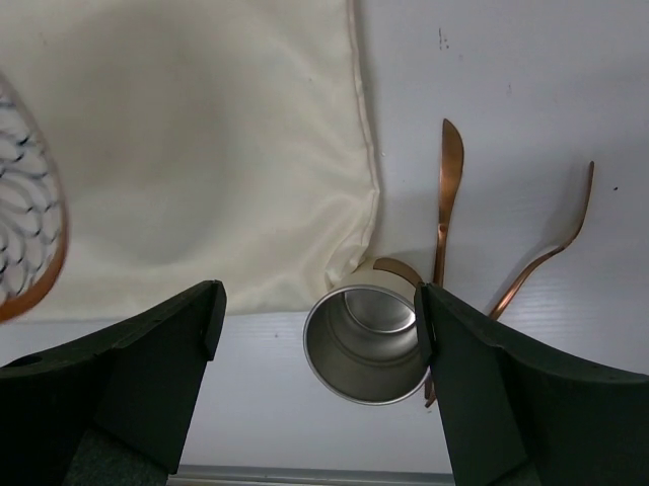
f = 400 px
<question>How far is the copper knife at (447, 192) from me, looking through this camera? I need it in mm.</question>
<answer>about 278 millimetres</answer>
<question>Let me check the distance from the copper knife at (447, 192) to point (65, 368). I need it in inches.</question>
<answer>about 9.9 inches</answer>
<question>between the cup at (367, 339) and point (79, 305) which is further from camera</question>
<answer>point (79, 305)</answer>
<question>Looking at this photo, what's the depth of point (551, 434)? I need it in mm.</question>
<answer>about 61 millimetres</answer>
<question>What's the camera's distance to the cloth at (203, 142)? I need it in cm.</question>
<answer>about 30.9 centimetres</answer>
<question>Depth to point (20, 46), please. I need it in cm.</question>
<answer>about 32.1 centimetres</answer>
